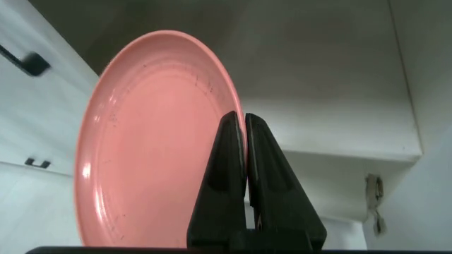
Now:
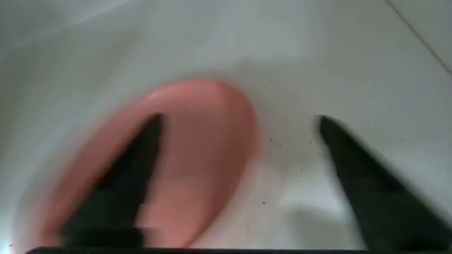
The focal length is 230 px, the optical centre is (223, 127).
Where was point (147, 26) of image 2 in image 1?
[244, 10]
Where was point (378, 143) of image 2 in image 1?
[363, 98]
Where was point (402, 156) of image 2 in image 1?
[370, 104]
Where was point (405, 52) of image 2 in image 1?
[393, 64]
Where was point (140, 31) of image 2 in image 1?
[238, 12]
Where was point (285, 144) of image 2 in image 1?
[322, 92]
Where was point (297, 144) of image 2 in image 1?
[328, 93]
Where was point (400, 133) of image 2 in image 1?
[374, 96]
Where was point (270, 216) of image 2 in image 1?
[309, 116]
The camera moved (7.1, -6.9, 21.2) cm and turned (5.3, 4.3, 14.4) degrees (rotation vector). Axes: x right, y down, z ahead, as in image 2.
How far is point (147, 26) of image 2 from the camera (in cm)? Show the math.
Match in image 1: (244, 10)
Lens distortion: small
With the camera's turn undone = (244, 10) rotated by (-5.3, -4.3, -14.4) degrees = (200, 36)
Shift in x = 200 - 147 = 53 px
Pixels from centre = 200 - 223 = -23 px
Depth = (focal length · move right - pixels from centre · move ahead) / shift = (230 · 7.1 - (-23) · 21.2) / 53 = (1633 - (-487.6)) / 53 = 2120.6 / 53 = 40.0 cm
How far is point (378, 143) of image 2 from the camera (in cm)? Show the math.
Match in image 1: (363, 98)
Lens distortion: small
With the camera's turn undone = (363, 98) rotated by (-5.3, -4.3, -14.4) degrees = (331, 90)
Shift in y = 90 - 143 = -53 px
Pixels from centre = 90 - 127 = -37 px
Depth = (focal length · move down - pixels from centre · move ahead) / shift = (230 · (-6.9) - (-37) · 21.2) / (-53) = (-1587 - (-784.4)) / (-53) = -802.6 / (-53) = 15.1 cm
